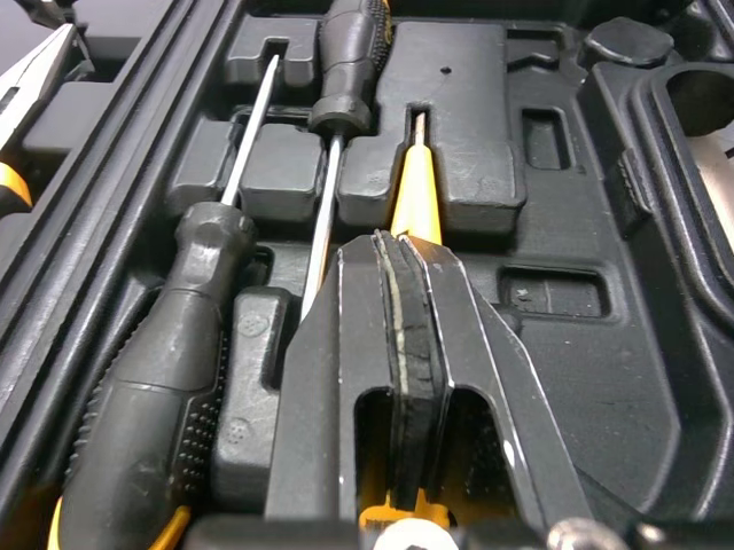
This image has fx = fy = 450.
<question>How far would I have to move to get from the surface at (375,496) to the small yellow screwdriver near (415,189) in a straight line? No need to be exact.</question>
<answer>About 8 centimeters.</answer>
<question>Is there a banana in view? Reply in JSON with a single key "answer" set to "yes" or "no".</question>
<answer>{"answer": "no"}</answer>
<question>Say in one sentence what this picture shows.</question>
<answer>It shows your dark gripper jaws over an open black plastic tool case holding screwdrivers and other hand tools.</answer>
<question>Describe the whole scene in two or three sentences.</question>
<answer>You are looking into a black moulded tool case with two black-handled screwdrivers on the left and a slim yellow tool with a metal tip just beyond your gripper. Part of another tool with an orange and black handle shows at the left edge, and several of the recesses on the right are empty. Your gripper's dark jaws fill the lower middle of the view.</answer>
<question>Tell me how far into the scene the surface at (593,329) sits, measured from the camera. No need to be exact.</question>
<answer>About 11 centimeters.</answer>
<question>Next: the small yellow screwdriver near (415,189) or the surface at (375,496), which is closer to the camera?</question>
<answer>The surface at (375,496).</answer>
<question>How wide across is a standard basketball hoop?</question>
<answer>A standard basketball hoop is 18 inches, or about 46 centimetres, across.</answer>
